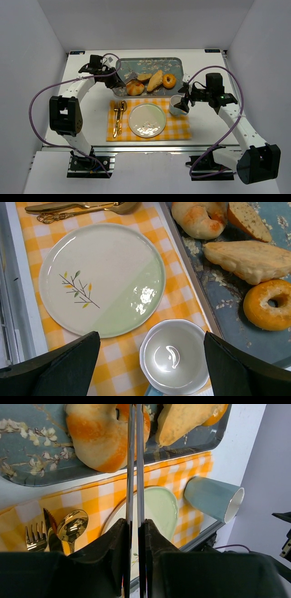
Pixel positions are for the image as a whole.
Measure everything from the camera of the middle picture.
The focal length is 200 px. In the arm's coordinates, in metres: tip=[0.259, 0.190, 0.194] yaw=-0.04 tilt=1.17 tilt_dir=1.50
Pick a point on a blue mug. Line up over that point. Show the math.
Blue mug: pixel (174, 354)
Going straight down, the gripper lands at: (149, 347)
Error right in the picture ≈ 0.044 m
Error up in the picture ≈ 0.000 m
Picture right, in the arm's axes = (cos(yaw), sin(yaw)) = (cos(-0.04), sin(-0.04)) = (0.999, -0.040)
Picture up, in the arm's axes = (-sin(yaw), cos(yaw)) = (0.040, 0.999)
Move = error right · picture right + error up · picture up = 0.044 · (0.999, -0.040) + 0.000 · (0.040, 0.999) = (0.044, -0.002) m
New position = tip + move = (0.259, 0.190) + (0.044, -0.002) = (0.303, 0.188) m
Distance to move = √(0.044² + (-0.002)²) = 0.044 m
Lined up already (within 0.02 m)? 0.044 ≥ 0.02, so no
